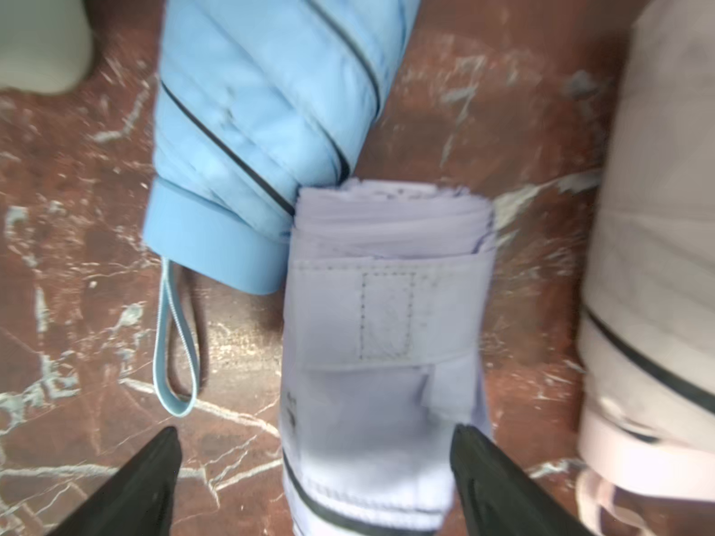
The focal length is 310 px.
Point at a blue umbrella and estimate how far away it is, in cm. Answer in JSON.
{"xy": [267, 117], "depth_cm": 8.6}
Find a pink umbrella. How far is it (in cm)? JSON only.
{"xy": [668, 235], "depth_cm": 8.8}
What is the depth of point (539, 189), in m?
0.12
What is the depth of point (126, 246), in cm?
13.4
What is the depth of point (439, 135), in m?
0.12
